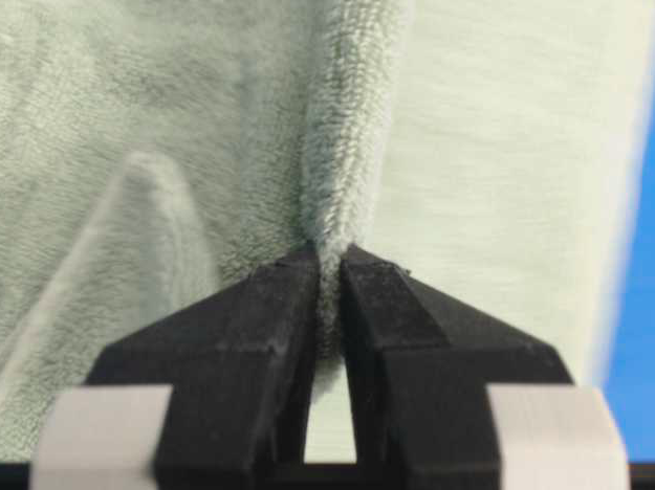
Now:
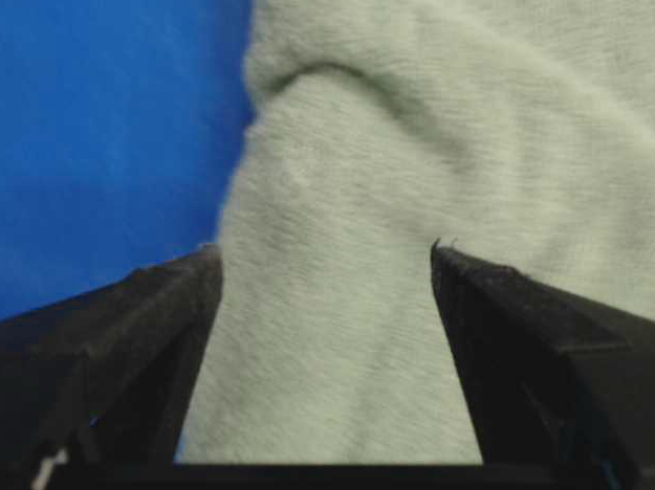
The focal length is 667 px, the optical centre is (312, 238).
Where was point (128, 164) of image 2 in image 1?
out of view
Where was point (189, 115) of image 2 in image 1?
out of view
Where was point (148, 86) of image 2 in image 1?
out of view
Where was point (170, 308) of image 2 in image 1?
on the gripper
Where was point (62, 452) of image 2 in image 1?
on the gripper
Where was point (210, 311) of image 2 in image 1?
on the gripper
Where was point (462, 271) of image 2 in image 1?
on the gripper
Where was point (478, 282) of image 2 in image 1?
on the gripper
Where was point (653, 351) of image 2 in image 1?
on the gripper
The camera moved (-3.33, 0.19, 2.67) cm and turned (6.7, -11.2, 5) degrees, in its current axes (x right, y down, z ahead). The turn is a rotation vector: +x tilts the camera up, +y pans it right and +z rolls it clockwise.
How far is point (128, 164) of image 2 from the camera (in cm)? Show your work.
Match in image 1: out of view, so can't triangulate
Depth ~ 21.1 cm
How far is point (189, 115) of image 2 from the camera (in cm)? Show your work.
Match in image 1: out of view, so can't triangulate
Depth ~ 21.2 cm
